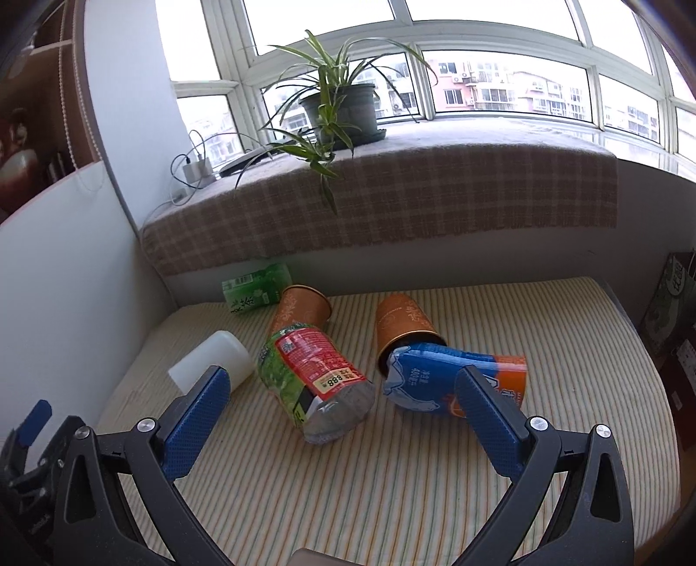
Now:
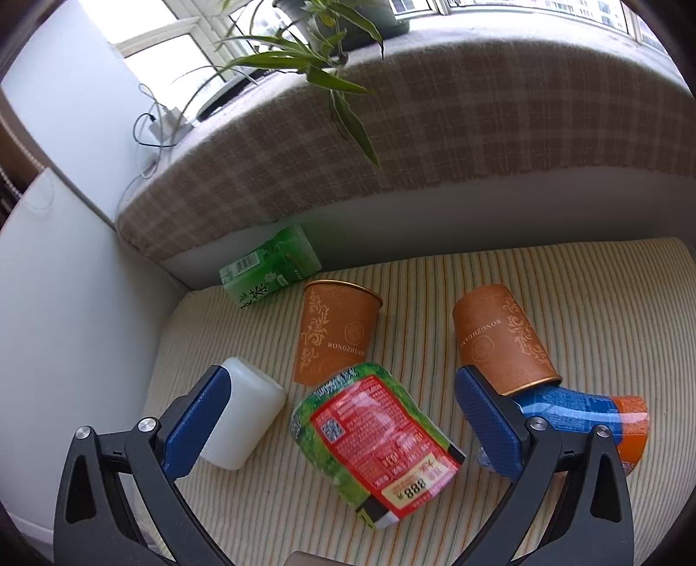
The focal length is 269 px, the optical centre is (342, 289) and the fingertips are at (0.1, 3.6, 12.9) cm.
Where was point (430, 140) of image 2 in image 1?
[376, 212]
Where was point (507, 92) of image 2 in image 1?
[426, 181]
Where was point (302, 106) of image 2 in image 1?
[303, 181]
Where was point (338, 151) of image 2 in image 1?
[319, 214]
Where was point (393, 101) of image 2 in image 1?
[355, 185]
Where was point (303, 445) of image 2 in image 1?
[265, 369]
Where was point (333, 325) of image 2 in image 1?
[298, 310]
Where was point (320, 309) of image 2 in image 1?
[291, 300]
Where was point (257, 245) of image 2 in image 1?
[252, 271]
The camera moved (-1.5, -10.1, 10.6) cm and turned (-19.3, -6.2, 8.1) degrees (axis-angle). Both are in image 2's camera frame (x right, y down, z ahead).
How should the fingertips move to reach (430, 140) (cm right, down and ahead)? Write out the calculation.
Same point in image 1: (376, 212)
Lens distortion: too large to triangulate
Depth ≈ 19.2 cm
Right of the camera ≈ 7.4 cm
Down from the camera ≈ -12.5 cm
From the fingertips = (right, down, depth) - fingertips = (7.4, -12.5, 19.2) - (0.1, 3.6, 12.9) = (7.3, -16.1, 6.3) cm
Between the fingers? no
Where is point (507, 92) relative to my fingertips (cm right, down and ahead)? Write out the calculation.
Same point in image 1: (426, 181)
Lens distortion: too large to triangulate
Depth ≈ 13.5 cm
Right of the camera ≈ 12.8 cm
Down from the camera ≈ -15.2 cm
From the fingertips = (right, down, depth) - fingertips = (12.8, -15.2, 13.5) - (0.1, 3.6, 12.9) = (12.7, -18.8, 0.6) cm
Between the fingers? no
